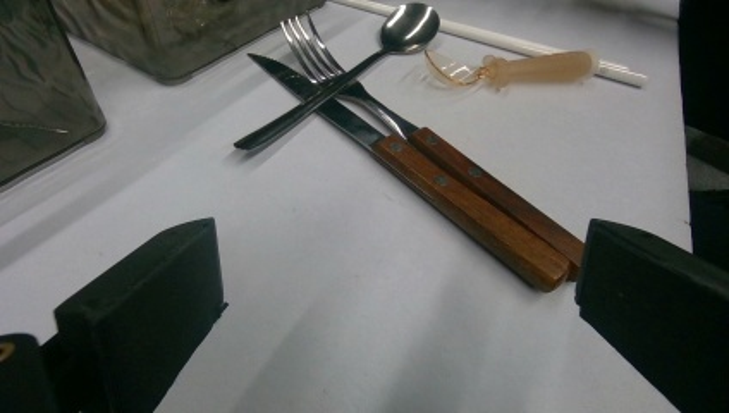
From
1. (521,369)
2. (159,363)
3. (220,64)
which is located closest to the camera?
(159,363)

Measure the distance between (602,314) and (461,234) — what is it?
84 mm

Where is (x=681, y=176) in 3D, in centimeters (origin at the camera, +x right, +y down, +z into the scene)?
(17.8, -1.7, 20.8)

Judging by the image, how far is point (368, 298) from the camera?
138mm

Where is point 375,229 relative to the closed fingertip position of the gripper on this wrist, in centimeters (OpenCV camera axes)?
(-0.5, 0.2, 4.4)

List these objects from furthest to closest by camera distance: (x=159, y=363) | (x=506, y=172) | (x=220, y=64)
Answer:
(x=220, y=64) → (x=506, y=172) → (x=159, y=363)

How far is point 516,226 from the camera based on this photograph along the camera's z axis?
0.152 metres

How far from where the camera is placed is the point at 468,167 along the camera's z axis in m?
0.172

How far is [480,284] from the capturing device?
5.81 inches

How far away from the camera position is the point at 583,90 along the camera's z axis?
253 mm

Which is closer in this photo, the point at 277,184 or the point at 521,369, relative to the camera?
the point at 521,369

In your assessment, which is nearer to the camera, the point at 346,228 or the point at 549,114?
the point at 346,228

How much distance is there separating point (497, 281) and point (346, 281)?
0.199ft

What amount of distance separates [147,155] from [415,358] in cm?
14.2

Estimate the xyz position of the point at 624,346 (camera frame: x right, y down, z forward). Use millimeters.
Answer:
(53, 28, 75)

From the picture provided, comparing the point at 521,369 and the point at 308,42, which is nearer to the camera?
the point at 521,369

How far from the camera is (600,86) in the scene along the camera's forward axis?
259mm

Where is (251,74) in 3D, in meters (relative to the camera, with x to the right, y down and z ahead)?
(-0.065, -0.076, 0.213)

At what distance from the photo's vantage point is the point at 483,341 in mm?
133

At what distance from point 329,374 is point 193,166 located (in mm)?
108

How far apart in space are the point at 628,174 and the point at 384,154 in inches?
5.45

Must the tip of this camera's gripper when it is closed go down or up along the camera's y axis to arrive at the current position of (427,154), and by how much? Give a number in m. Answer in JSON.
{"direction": "up", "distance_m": 0.033}

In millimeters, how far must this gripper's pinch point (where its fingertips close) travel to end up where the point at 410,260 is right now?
40

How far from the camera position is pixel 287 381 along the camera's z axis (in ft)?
0.383

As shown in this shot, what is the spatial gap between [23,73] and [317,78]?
0.128m

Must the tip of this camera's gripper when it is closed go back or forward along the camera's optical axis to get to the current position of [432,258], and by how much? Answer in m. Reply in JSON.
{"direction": "forward", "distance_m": 0.039}

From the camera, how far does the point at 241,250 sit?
14.3 centimetres
